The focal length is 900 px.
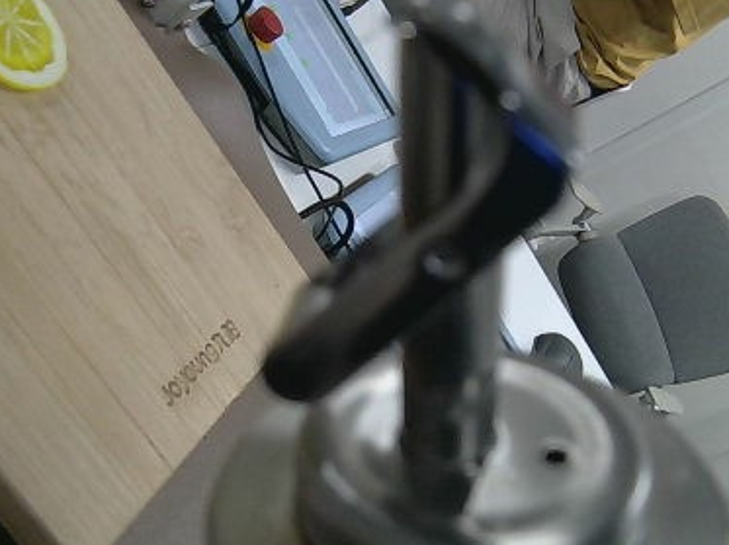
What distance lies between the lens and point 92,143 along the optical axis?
40.6cm

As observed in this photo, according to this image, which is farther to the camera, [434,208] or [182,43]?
[182,43]

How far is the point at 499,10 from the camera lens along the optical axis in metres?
1.329

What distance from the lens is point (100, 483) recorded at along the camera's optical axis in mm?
323

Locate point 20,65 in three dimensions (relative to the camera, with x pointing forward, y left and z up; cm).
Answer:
(37.9, 14.2, 8.5)

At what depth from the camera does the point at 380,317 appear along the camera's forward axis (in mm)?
133

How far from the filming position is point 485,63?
0.403ft

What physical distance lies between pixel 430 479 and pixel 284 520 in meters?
0.029

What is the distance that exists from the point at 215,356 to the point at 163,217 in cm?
7.0

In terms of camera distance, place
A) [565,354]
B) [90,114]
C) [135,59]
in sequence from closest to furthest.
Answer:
[90,114], [135,59], [565,354]

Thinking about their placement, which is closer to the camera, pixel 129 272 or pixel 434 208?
pixel 434 208

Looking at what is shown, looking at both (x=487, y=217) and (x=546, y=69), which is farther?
(x=546, y=69)

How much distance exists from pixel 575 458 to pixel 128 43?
0.376 meters

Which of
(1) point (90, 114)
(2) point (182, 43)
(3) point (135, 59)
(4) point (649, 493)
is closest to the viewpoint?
(4) point (649, 493)

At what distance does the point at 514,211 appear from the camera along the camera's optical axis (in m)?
0.126

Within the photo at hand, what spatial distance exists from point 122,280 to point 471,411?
265 mm

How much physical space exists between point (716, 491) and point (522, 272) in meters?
1.024

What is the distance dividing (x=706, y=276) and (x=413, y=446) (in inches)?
84.70

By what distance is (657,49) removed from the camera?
1419mm

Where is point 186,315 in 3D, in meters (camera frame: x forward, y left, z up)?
(0.404, 0.080, -0.019)

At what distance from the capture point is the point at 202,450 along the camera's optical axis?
0.398 metres

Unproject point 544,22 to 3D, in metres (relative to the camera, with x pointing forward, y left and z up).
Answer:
(1.353, -0.262, 0.364)

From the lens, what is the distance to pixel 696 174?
2.325 m
